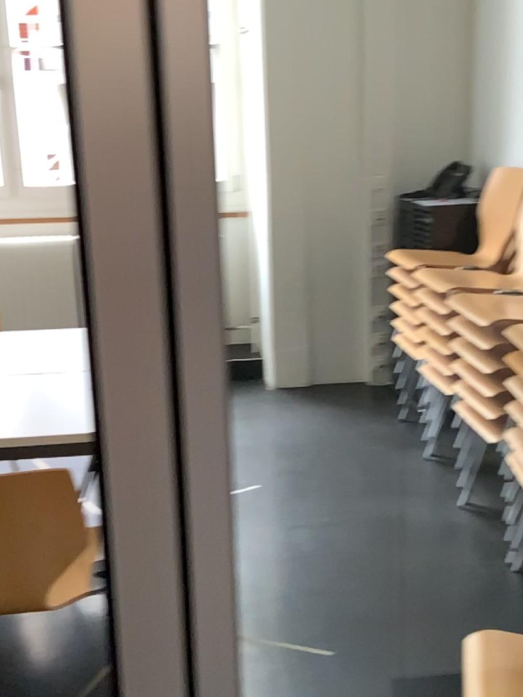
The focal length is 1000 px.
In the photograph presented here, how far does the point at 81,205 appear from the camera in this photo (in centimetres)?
69

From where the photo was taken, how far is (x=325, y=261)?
94.1 inches

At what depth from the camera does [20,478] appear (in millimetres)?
2270

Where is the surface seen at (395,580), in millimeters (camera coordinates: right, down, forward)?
(375, 648, 2766)

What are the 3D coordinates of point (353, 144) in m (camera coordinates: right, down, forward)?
(0.21, -0.47, 2.30)

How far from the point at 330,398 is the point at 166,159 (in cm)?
180

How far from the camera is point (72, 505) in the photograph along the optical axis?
246 centimetres

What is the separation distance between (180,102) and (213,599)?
1.23 ft

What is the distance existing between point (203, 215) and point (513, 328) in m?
1.93

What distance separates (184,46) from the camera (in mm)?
675

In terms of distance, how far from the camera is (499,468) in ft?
8.42

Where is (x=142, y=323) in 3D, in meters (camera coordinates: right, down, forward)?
(-0.08, -0.02, 0.72)

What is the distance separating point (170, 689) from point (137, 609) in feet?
0.25

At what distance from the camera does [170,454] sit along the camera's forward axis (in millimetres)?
743

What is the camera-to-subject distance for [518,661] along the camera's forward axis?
2025mm

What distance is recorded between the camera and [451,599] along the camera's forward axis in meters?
2.81

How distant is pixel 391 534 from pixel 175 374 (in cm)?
202
